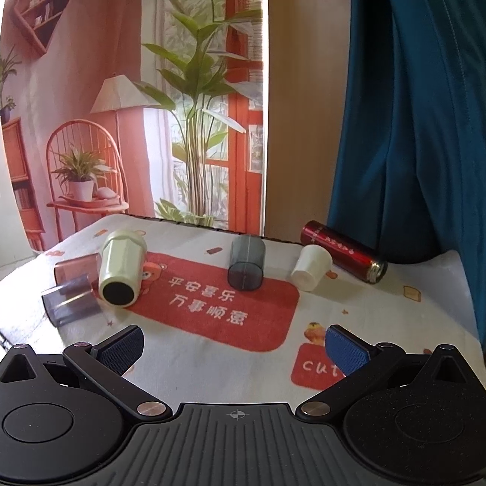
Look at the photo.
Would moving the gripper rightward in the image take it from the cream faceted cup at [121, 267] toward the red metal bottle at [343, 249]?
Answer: Yes
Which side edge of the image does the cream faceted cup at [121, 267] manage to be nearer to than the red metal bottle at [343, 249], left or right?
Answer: Left
